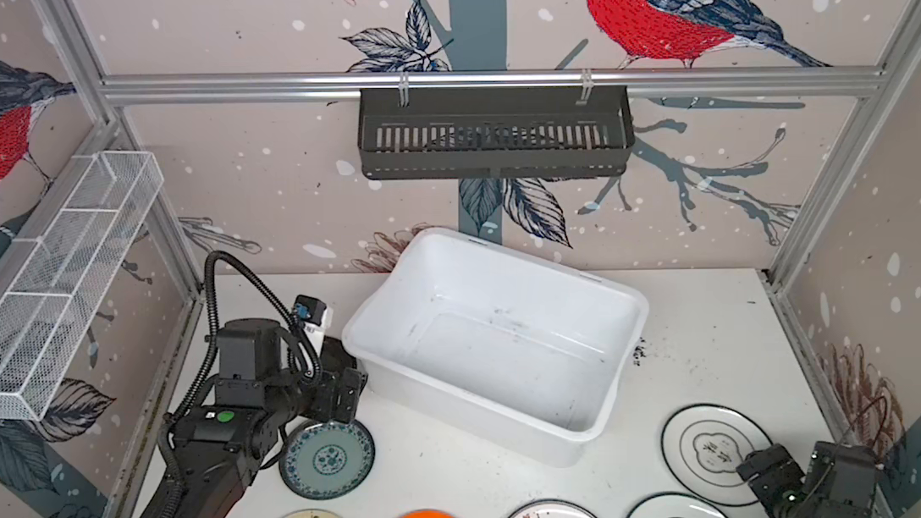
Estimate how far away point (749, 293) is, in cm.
121.2
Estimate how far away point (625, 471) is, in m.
0.960
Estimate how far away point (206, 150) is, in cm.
106.0
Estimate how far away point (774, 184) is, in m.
1.110
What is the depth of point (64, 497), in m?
0.891
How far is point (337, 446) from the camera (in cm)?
99.7
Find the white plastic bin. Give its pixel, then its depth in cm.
(520, 348), 112.8 cm
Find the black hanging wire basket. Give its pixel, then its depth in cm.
(468, 133), 107.1 cm
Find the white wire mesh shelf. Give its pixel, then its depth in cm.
(72, 241), 85.4 cm
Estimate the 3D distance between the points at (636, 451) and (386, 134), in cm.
63.9
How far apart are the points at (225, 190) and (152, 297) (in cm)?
24.3
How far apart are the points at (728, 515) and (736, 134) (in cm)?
62.3
